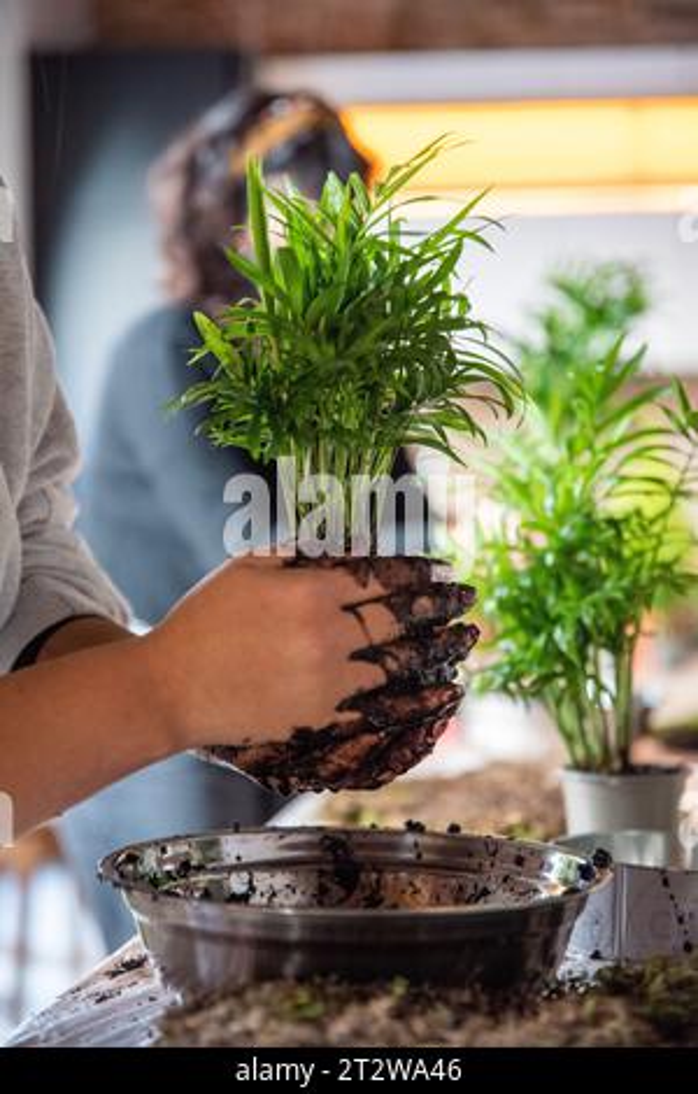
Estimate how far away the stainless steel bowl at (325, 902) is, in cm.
143.6
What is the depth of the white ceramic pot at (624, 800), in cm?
199.7
